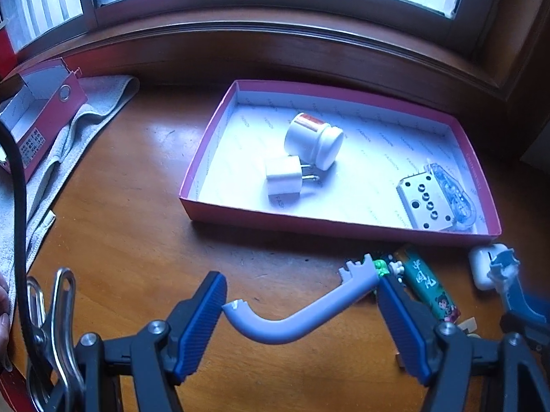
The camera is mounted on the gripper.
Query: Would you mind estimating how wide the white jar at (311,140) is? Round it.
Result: About 5 cm.
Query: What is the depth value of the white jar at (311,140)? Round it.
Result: About 21 cm.
